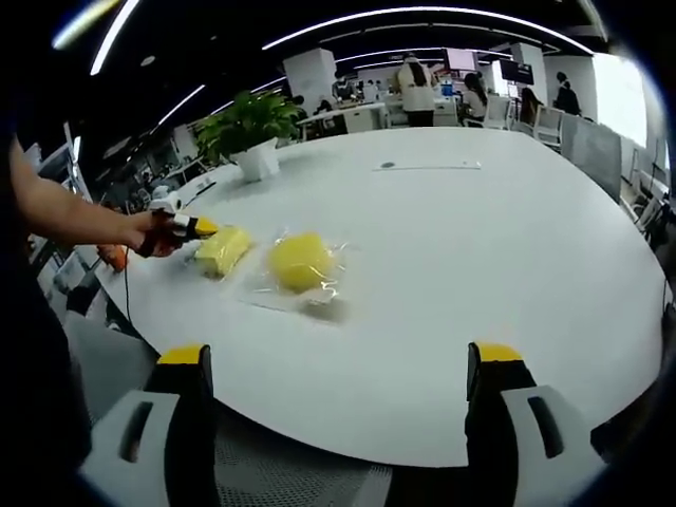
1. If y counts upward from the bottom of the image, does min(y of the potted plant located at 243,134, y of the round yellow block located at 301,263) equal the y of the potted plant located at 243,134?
no
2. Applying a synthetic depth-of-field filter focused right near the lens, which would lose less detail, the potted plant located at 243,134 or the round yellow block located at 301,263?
the round yellow block
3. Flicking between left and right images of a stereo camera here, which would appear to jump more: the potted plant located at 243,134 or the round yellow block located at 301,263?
the round yellow block
